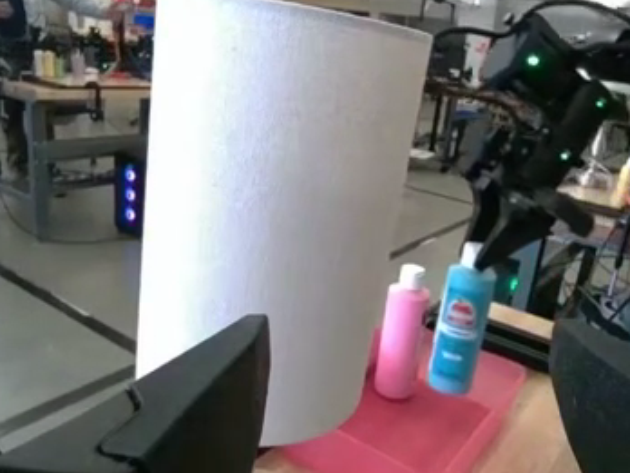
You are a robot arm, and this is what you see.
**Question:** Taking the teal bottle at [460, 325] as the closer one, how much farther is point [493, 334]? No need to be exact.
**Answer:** 0.29 m

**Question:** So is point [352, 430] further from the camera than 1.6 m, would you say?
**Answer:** no

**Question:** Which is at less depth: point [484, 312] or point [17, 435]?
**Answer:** point [484, 312]

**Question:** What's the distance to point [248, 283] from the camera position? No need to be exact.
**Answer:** 0.32 m

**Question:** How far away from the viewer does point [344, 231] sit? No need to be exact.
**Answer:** 0.32 m

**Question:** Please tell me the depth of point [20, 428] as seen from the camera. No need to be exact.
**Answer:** 1.96 m

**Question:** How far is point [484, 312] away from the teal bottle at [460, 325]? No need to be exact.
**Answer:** 0.03 m

